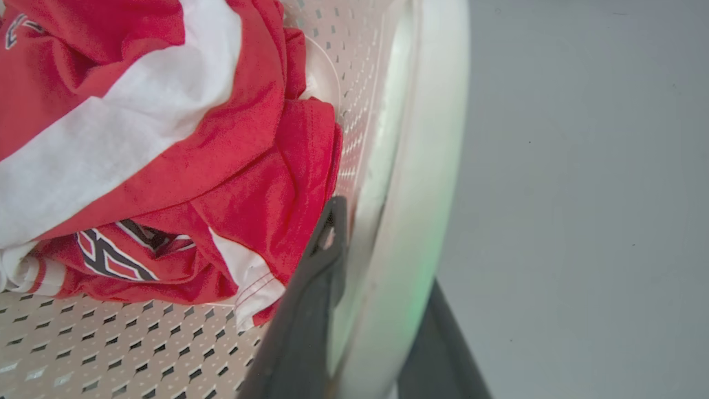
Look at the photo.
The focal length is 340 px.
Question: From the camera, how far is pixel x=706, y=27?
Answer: 38.6 cm

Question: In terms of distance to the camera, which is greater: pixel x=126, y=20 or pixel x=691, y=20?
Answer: pixel x=691, y=20

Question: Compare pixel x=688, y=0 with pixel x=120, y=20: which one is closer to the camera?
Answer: pixel x=120, y=20

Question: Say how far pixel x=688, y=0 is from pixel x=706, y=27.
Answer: 4.0 cm

